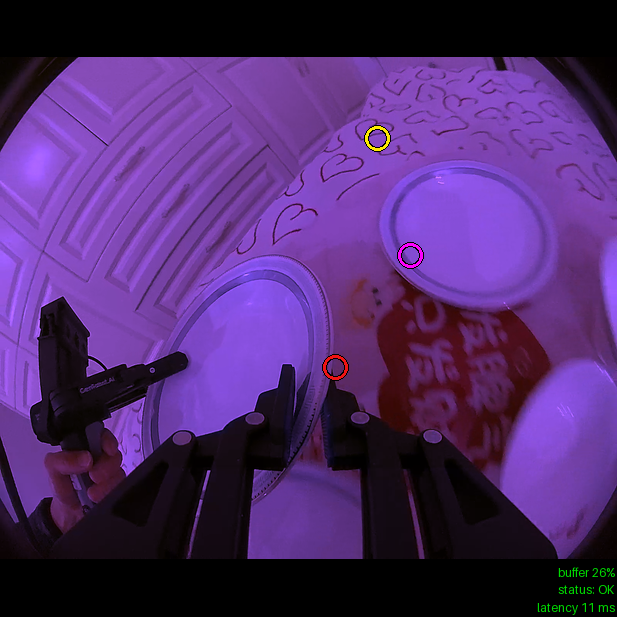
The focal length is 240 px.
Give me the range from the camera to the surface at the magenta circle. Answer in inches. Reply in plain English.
Approximately 8.8 inches.

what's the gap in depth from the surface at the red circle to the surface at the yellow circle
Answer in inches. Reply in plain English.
by 5.4 inches

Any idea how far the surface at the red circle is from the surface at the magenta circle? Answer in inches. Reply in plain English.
5.4 inches or so.

